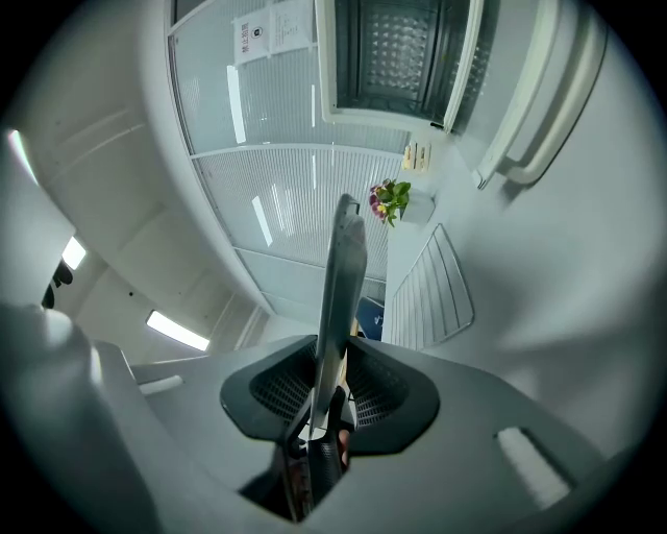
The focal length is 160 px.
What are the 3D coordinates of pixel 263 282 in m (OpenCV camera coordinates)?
(-1.074, 0.292, 2.226)

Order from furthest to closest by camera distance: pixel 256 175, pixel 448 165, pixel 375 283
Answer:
1. pixel 375 283
2. pixel 256 175
3. pixel 448 165

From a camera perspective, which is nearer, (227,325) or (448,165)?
(448,165)

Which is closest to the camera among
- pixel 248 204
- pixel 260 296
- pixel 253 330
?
pixel 248 204

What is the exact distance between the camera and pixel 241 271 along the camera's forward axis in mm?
2164

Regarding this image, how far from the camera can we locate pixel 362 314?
1.127m

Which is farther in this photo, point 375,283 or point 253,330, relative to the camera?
point 253,330

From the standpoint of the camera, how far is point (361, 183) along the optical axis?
0.842 metres

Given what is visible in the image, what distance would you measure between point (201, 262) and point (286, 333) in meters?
2.205

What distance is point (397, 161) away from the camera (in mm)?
694

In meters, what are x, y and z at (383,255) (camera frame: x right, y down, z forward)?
(0.383, -0.061, 1.226)

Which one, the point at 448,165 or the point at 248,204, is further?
the point at 248,204

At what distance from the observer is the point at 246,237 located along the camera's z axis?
1499 mm

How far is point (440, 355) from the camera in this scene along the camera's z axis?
187 millimetres

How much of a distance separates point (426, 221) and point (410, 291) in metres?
0.176

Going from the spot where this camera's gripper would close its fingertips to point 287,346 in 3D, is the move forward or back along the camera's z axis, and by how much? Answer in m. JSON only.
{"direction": "back", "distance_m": 0.025}

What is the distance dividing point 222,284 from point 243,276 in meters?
1.219

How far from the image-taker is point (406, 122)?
0.217 meters

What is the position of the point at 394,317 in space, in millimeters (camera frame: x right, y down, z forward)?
(181, 168, 449)

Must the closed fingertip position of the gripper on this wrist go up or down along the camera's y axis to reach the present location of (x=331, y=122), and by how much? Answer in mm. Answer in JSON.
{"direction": "up", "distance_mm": 322}

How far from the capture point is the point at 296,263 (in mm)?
1621

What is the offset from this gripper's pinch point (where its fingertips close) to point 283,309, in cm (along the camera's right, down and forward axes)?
(-99.9, 86.9, 285.3)

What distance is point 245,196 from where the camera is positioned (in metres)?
1.105

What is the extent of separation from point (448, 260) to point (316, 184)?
888 millimetres

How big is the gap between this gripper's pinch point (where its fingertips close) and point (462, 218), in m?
0.260

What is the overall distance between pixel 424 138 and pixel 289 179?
2.630ft

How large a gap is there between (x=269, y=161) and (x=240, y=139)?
0.825ft
